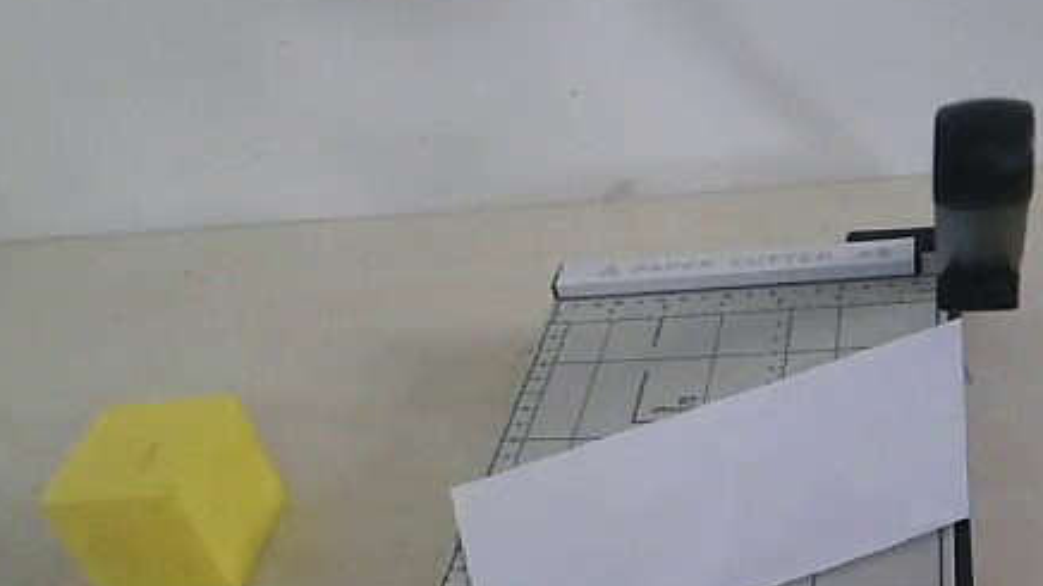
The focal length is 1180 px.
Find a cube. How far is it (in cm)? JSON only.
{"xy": [166, 501], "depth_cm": 45.1}
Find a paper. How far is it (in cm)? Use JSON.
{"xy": [675, 517], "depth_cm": 41.3}
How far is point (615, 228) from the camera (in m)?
0.66
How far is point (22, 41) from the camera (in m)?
0.70
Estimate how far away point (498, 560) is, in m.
0.41
